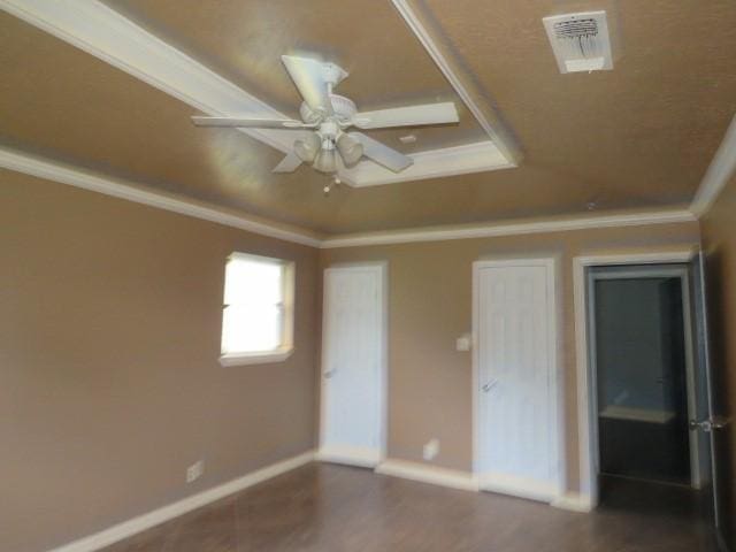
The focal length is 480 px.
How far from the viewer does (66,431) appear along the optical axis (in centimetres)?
305

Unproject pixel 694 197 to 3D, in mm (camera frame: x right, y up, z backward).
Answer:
(2416, 584, -3576)

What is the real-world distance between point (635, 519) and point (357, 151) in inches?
142

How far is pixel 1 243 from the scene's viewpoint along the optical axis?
9.14 feet

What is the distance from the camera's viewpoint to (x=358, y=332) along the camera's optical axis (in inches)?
204

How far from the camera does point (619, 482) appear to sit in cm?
470

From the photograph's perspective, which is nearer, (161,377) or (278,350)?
(161,377)

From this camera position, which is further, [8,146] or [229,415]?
[229,415]

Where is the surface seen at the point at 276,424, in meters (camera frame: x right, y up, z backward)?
(-0.90, -1.47, -4.77)

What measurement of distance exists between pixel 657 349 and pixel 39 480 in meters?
6.50

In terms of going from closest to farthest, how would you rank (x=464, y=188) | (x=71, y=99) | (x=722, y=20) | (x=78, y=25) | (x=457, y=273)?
(x=722, y=20) < (x=78, y=25) < (x=71, y=99) < (x=464, y=188) < (x=457, y=273)

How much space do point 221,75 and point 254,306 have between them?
2.59 m

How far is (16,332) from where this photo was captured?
2.83 m

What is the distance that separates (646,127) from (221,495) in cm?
407

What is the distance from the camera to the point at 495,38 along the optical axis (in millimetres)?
1774

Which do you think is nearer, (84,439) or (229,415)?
(84,439)

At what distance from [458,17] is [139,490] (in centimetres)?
359

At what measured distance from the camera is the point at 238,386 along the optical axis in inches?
171

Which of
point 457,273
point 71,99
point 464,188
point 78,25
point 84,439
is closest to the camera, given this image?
point 78,25

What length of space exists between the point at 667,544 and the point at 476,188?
9.33 ft

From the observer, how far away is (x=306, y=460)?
16.7ft

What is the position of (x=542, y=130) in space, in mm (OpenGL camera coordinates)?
(950, 794, -2633)

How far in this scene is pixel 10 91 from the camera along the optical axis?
2.28 metres
